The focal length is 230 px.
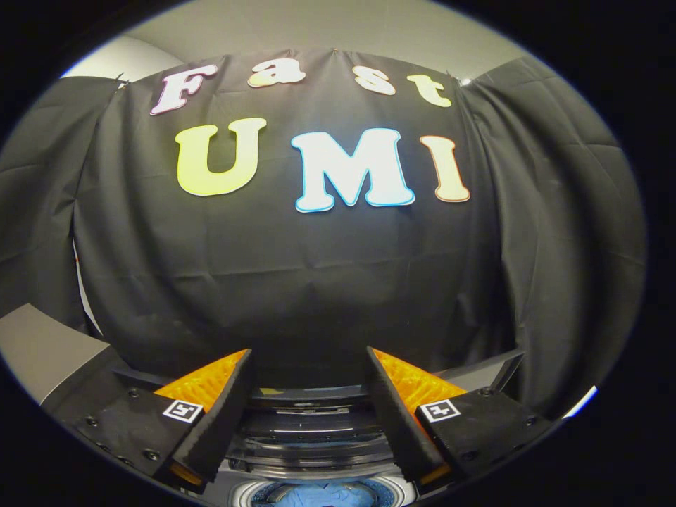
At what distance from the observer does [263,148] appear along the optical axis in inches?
25.46

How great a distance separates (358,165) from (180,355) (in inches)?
38.47

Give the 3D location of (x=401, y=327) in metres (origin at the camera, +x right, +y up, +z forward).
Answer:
(0.218, -0.281, 0.716)

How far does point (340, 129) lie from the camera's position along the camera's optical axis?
64.6 cm

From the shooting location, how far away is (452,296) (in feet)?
2.422

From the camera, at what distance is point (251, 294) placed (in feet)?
2.140

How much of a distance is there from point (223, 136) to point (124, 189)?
0.424 metres

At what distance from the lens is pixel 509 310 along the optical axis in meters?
0.569

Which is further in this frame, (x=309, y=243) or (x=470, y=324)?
(x=470, y=324)

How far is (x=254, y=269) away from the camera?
2.133 feet

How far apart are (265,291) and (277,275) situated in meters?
0.065

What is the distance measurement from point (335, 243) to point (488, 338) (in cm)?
71.0

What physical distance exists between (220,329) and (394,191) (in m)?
0.748

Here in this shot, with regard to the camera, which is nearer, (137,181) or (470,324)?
(137,181)

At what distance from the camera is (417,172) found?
68.3 cm

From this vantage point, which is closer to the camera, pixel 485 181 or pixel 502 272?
pixel 502 272

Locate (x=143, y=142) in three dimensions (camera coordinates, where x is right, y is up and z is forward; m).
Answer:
(-0.703, 0.498, 0.523)

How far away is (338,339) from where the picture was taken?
695mm

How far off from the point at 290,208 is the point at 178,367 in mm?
798

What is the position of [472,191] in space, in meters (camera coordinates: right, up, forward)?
(0.503, 0.266, 0.720)

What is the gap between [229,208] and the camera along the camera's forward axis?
25.07 inches
